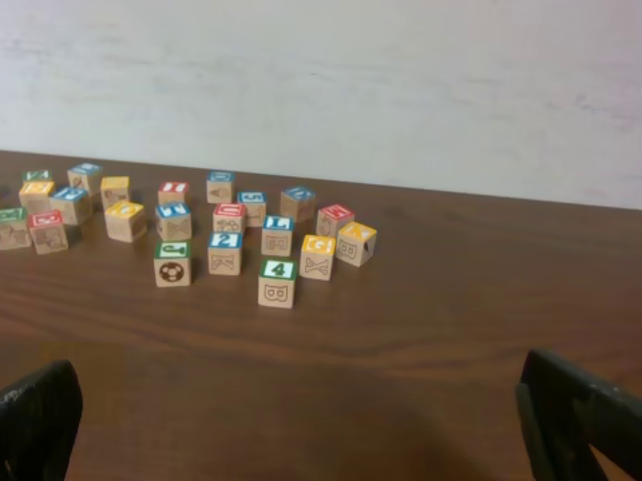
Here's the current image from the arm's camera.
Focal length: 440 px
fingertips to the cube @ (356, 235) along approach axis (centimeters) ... 32.2
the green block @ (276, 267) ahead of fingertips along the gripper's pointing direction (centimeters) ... 26.0
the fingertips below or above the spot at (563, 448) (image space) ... above
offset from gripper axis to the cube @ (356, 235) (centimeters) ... right 6.2, down 10.5
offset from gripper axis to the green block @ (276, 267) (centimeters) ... left 1.5, down 10.8
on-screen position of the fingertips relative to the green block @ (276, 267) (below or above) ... below
